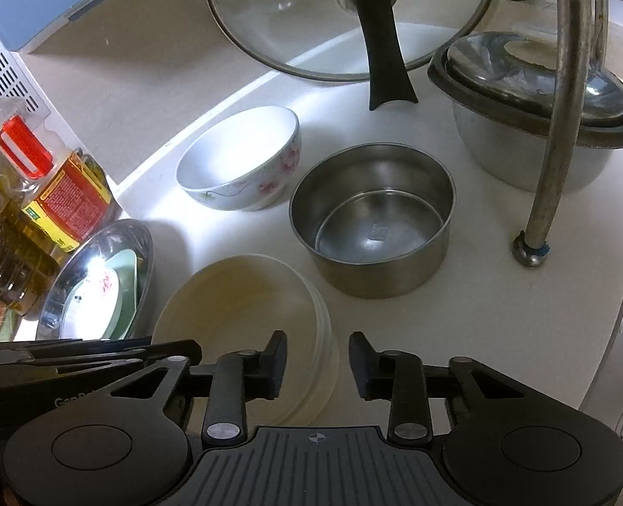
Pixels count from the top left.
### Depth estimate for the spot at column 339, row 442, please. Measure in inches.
2 in.

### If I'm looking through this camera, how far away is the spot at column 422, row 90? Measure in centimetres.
37 cm.

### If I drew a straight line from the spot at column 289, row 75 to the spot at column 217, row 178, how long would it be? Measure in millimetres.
194 mm.

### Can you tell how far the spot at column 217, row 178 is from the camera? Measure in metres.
0.33 m.

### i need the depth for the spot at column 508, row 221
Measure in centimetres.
22 cm.

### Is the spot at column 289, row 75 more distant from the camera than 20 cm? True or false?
True.

